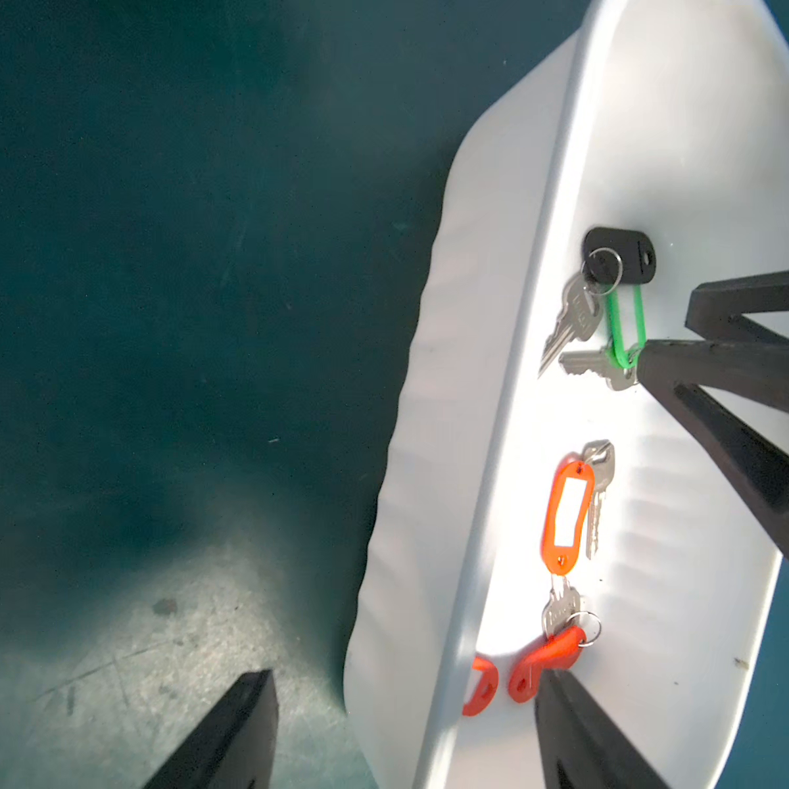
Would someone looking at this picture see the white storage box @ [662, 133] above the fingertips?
yes
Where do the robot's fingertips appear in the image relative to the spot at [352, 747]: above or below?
above
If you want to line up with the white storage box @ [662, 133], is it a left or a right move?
right
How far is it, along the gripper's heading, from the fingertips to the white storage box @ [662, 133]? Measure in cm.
9.6 cm
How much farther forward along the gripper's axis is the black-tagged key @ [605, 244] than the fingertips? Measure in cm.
11.9 cm
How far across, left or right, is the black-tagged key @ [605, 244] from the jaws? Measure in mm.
77 mm right
